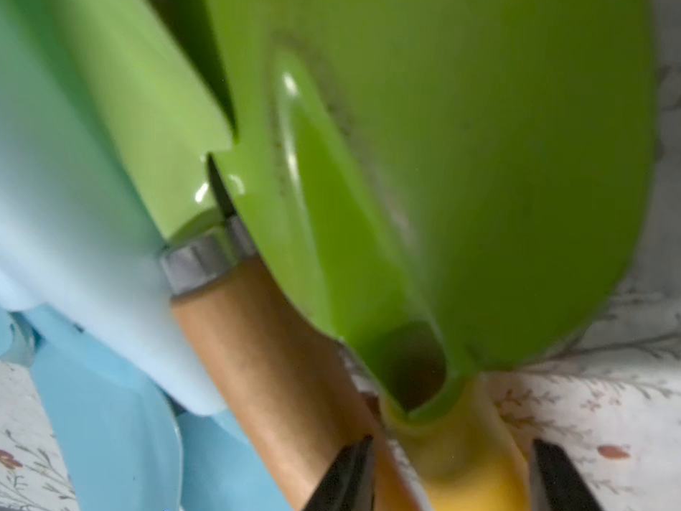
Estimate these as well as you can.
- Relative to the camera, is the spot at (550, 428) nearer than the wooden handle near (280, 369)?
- nope
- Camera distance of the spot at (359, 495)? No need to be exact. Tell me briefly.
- The spot at (359, 495) sits 89 millimetres from the camera.
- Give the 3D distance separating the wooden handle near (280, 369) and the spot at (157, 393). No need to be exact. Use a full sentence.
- A string stretched from the wooden handle near (280, 369) to the spot at (157, 393) would measure 58 millimetres.
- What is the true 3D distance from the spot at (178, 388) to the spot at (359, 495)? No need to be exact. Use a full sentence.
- The straight-line distance between the spot at (178, 388) and the spot at (359, 495) is 46 millimetres.
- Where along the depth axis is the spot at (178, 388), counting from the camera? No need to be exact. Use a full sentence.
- The camera's distance to the spot at (178, 388) comes out to 115 millimetres.
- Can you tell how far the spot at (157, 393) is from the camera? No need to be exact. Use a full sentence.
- The camera is separated from the spot at (157, 393) by 138 millimetres.
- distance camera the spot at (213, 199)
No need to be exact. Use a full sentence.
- Measured from the camera, the spot at (213, 199) is 84 millimetres away.
